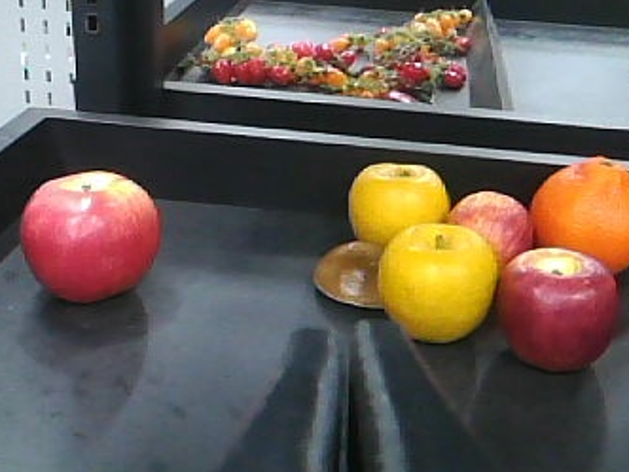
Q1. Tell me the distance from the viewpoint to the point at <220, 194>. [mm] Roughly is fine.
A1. 829 mm

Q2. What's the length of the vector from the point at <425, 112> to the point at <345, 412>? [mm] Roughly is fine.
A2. 796 mm

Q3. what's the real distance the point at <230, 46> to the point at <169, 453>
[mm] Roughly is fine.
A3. 781 mm

